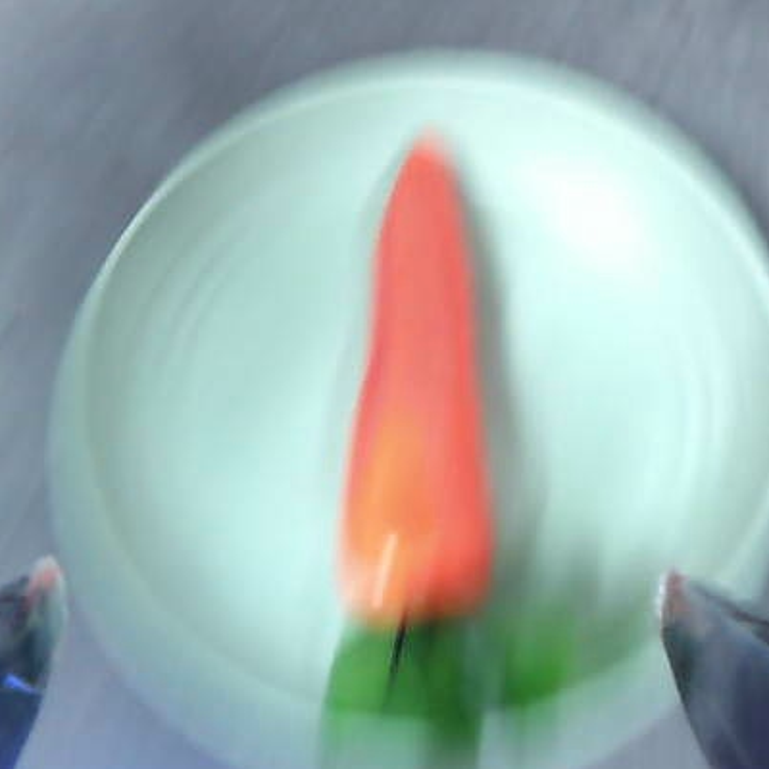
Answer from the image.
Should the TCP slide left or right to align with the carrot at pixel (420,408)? right
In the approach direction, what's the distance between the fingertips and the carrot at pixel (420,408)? about 9.9 centimeters
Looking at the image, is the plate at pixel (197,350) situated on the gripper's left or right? left
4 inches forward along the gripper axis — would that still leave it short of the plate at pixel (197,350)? yes
